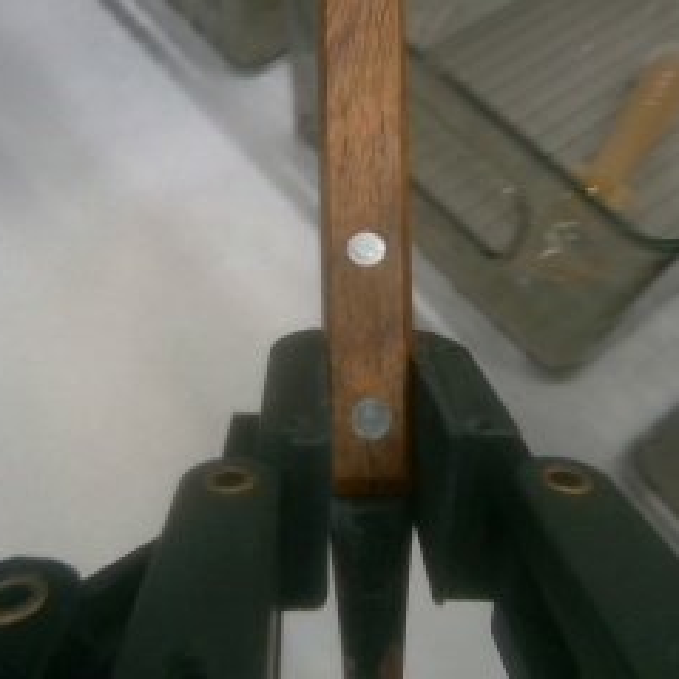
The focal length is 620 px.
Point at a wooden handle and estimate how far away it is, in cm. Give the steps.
Position in the image: (362, 49)
Edges: (322, 247), (407, 246)
Size in the image = √((407 - 322)² + (247 - 246)²) = 85 px
Actual size ≈ 1.3 cm
Depth = focal length · actual size / size in the image = 620 · 1.3 / 85 = 9.5 cm
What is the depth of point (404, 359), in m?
0.091
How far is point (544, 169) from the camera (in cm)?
14.7
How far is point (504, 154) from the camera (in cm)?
15.6
